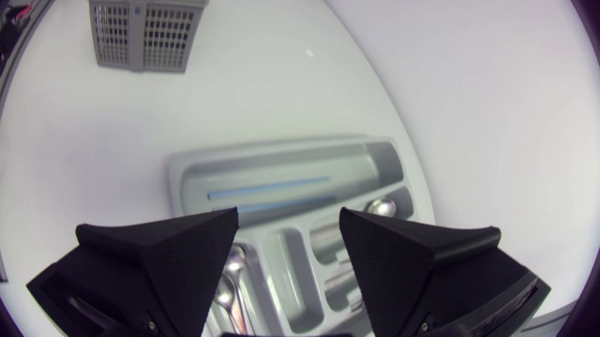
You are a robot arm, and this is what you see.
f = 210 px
The distance between the lens and the organizer near (188,178) is 206 mm.
Out of the point at (316,243) and the basket near (145,33), closest to the camera is the basket near (145,33).
The z-distance from the camera to the point at (317,57) is 437 mm.
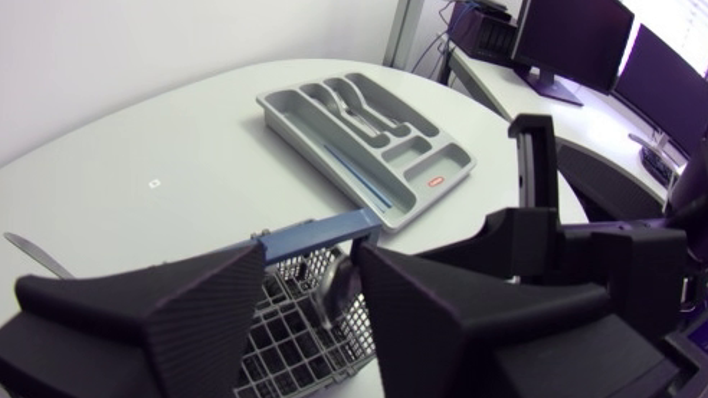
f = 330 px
The distance between the lens and the point at (62,128) is 466 mm.
Out of the blue handle near (318,234) and the point at (386,39), closest to the camera is the blue handle near (318,234).
The z-distance from the camera to the basket near (289,349) is 233 mm.
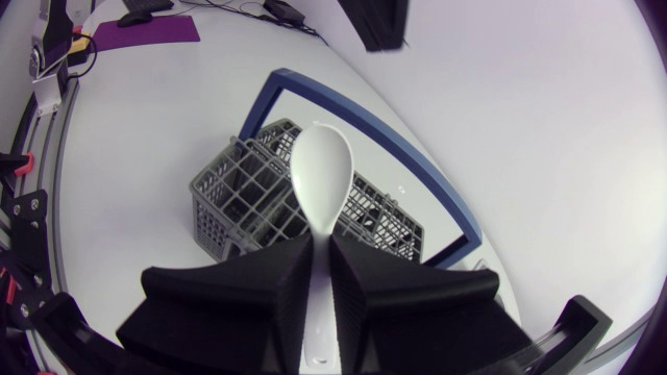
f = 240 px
The distance between the lens and the point at (301,179) is 104 mm.
Out of the point at (408,159) and the white spoon near (320,182), closest to the camera is the white spoon near (320,182).
The z-distance from the camera to the point at (194,60) is 453 mm.
